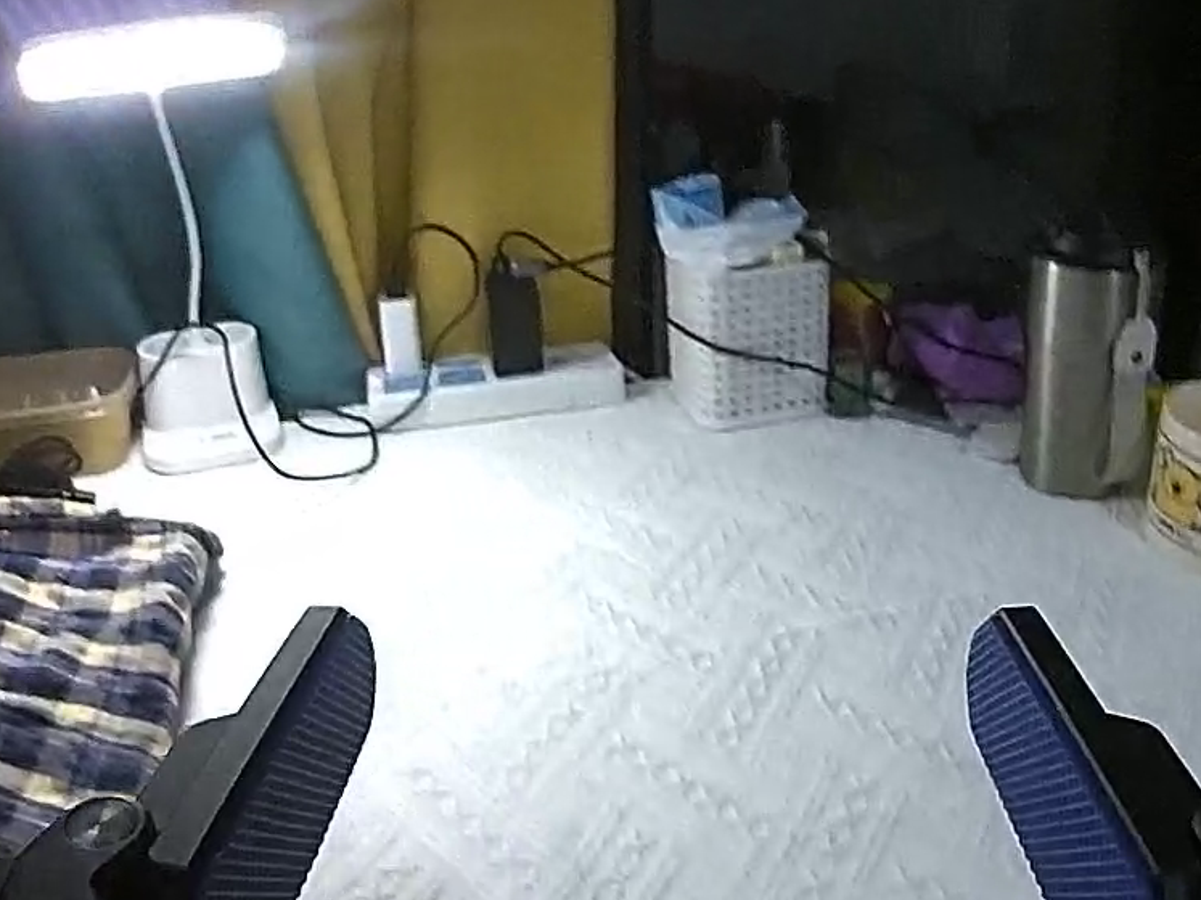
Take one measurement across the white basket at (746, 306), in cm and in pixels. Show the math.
Real span ≈ 11.0 cm
Opposite edges: (746, 269), (746, 425)
Span in pixels = 425 − 269 = 156 px
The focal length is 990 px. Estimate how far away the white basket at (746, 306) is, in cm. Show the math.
Depth = focal length × real span / span in pixels = 990 × 11.0 / 156 = 69.8 cm
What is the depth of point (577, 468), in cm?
64.1
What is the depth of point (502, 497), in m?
0.601
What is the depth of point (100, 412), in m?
0.592
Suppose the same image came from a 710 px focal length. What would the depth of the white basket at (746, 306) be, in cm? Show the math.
Depth = focal length × real span / span in pixels = 710 × 11.0 / 156 = 50.1 cm
